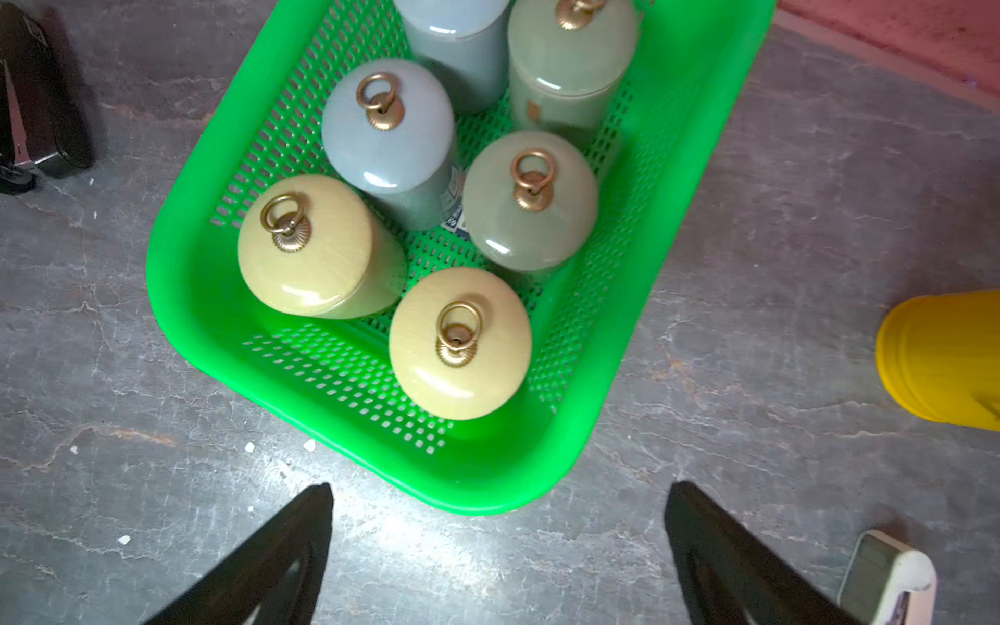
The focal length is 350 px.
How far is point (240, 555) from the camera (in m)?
0.07
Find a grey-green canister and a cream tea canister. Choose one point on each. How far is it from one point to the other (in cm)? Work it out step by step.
Grey-green canister: pixel (571, 40), depth ≈ 20.7 cm
Cream tea canister: pixel (321, 257), depth ≈ 19.6 cm
Difference in the image plane ≈ 18.7 cm
Depth difference = 20.7 - 19.6 = 1.1 cm
Total distance = sqrt(difference in the image plane^2 + depth difference^2) = sqrt(18.7^2 + 1.1^2) = 18.7 cm
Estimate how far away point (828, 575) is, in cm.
26.6
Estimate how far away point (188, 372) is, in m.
0.29
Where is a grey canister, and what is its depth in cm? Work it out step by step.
Location: (387, 113)
Edge pixels: (326, 153), (455, 139)
Size in the image = sqrt((455 - 326)^2 + (153 - 139)^2) = 130 px
Actual size ≈ 7.7 cm
Depth = focal length * actual size / size in the image = 350 * 7.7 / 130 = 20.7 cm
